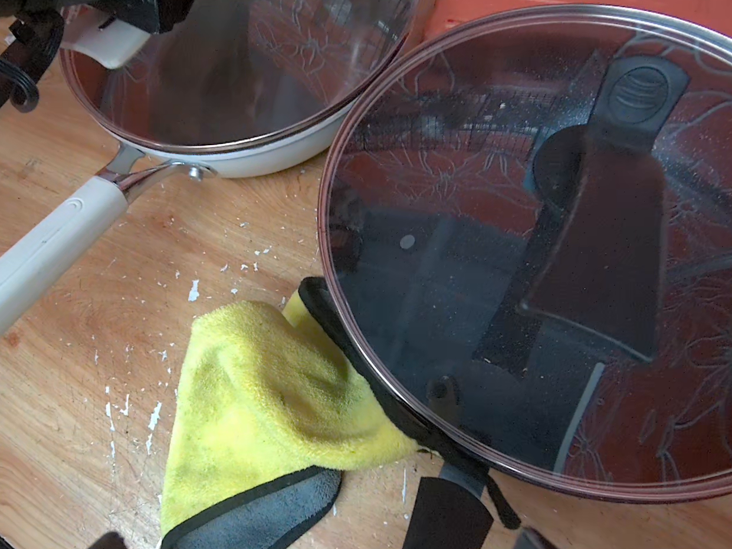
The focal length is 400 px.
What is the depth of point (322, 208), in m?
0.26
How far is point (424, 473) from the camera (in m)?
0.28
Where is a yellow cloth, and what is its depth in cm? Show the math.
Pixel: (280, 410)
Edge pixels: (230, 304), (285, 475)
Apparent size = sqrt((285 - 230)**2 + (475 - 304)**2) = 180 px
Real size ~ 10.8 cm
Distance from the camera = focal length * real size / apparent size = 400 * 10.8 / 180 = 24.0 cm
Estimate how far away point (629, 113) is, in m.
0.20
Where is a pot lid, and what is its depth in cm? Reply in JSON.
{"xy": [606, 213], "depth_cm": 15.1}
